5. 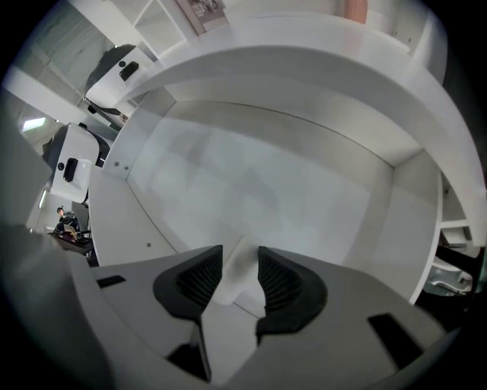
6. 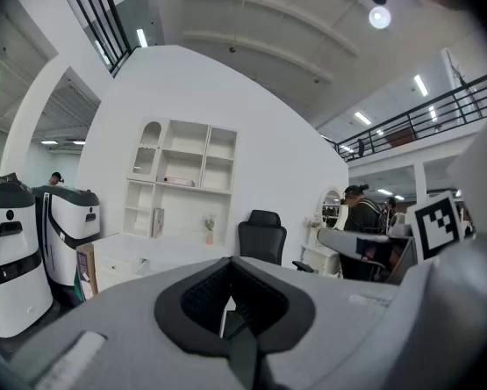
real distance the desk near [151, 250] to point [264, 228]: 110 centimeters
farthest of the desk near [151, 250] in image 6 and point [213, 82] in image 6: point [213, 82] in image 6
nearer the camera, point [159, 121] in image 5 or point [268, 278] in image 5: point [268, 278] in image 5
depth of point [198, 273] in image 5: 6 centimeters
